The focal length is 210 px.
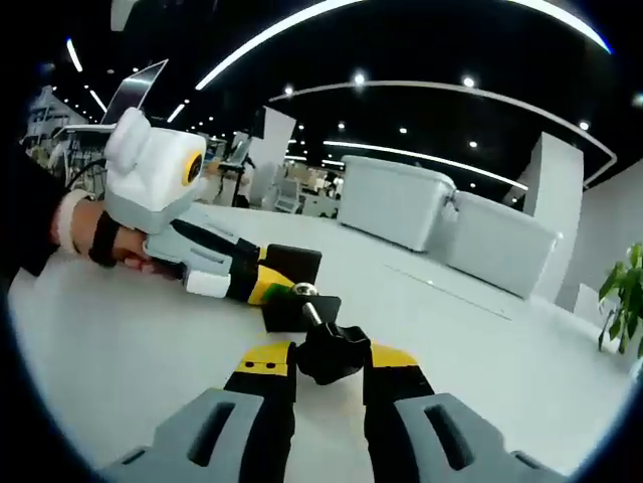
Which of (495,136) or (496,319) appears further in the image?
(495,136)

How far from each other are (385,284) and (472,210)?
445 mm

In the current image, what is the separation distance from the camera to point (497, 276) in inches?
20.04

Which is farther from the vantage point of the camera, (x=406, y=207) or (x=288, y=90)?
(x=288, y=90)

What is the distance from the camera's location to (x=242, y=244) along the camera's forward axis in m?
0.176

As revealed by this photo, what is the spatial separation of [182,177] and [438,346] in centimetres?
25.4

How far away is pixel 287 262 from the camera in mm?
174

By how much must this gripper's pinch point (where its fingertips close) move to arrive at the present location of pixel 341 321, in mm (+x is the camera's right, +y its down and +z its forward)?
(-3, 16, 54)

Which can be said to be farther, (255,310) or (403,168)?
(403,168)

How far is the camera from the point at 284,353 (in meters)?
0.086

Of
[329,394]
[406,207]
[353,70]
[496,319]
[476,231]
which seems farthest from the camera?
[353,70]

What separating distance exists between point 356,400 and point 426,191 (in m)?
0.645

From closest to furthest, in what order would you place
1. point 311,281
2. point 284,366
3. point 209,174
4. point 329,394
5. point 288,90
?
point 284,366 → point 329,394 → point 311,281 → point 209,174 → point 288,90

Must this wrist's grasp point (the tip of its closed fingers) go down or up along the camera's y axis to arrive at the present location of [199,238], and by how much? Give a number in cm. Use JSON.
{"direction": "up", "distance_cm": 5.8}

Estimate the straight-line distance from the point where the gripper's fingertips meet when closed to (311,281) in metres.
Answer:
0.071

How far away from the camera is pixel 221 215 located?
45.1 centimetres

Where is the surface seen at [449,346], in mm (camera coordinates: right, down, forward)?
(119, 106, 172)

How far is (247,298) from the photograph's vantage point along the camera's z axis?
15.0 cm

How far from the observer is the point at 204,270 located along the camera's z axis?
0.397 ft

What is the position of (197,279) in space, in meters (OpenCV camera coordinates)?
(-0.088, 0.025, 0.118)

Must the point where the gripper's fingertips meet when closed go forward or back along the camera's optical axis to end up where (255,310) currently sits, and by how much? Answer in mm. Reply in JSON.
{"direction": "forward", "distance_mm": 32}

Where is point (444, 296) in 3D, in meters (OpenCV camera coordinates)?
(0.197, 0.095, 0.325)

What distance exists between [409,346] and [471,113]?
379.8 centimetres

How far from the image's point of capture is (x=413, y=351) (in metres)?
0.157

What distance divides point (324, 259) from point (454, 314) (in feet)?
0.739

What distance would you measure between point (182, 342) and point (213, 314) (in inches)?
1.59

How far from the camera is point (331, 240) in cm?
51.8
